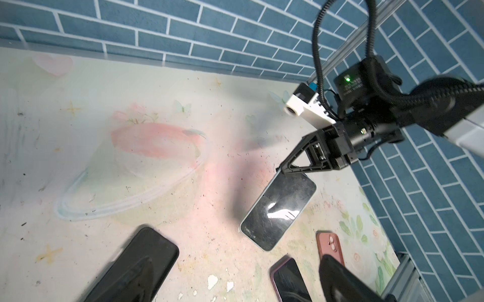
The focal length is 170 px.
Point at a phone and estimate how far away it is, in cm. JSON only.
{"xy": [288, 193], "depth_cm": 29.6}
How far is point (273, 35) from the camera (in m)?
0.495
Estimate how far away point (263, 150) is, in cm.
47.0
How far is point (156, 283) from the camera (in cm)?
25.9
